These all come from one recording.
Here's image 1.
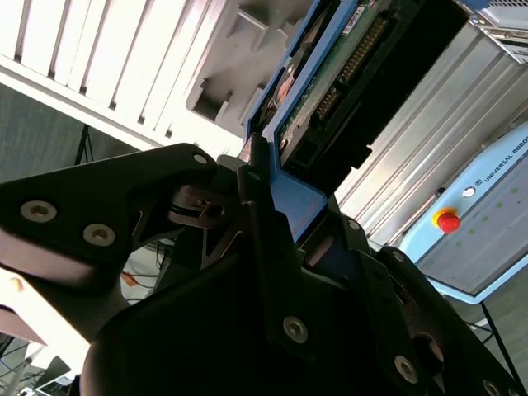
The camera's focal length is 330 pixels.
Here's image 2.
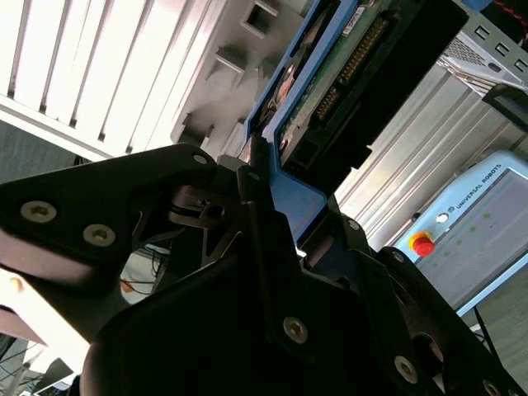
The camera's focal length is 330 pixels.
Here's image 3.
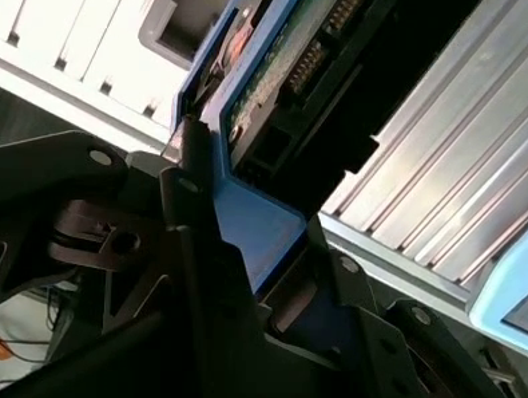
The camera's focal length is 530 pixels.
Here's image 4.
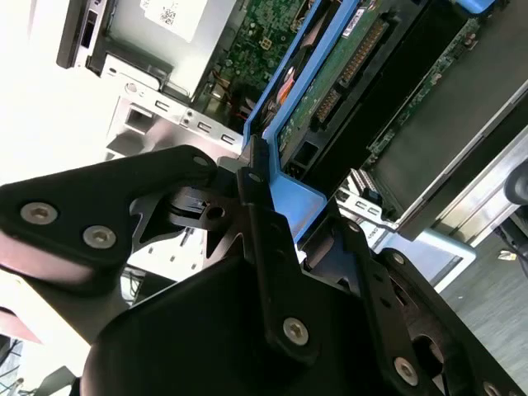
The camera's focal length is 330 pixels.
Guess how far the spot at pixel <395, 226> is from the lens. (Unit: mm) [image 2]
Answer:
Estimated at 535 mm.
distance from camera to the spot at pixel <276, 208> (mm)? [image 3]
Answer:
It's roughly 135 mm from the lens.
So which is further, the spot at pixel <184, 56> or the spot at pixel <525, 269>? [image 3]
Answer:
Probably the spot at pixel <525, 269>.
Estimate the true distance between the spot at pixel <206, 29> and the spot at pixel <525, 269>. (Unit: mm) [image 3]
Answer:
roughly 356 mm
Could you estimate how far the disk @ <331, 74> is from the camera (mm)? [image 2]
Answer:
Its depth is about 129 mm.
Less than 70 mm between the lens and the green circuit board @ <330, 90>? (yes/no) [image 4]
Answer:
No.
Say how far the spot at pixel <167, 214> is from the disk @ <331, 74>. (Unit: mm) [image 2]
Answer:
Around 82 mm.
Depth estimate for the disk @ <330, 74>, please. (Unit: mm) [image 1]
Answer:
131 mm or so.
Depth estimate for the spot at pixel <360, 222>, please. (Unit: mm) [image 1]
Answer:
It's roughly 532 mm from the lens.
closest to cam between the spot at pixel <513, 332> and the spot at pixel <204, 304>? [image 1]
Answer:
The spot at pixel <204, 304> is the nearer one.
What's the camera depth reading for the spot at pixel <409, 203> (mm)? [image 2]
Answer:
Around 512 mm.
